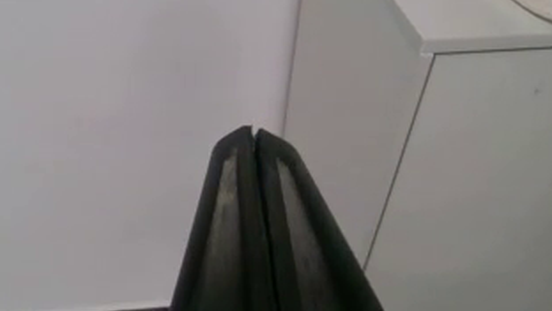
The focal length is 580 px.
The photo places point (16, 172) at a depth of 24.3 inches.
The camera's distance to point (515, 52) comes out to 13.5 inches.
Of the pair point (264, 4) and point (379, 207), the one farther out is point (264, 4).
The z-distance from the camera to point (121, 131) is 24.2 inches.
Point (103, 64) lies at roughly 22.1 inches from the camera.
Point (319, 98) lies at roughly 20.6 inches from the camera.
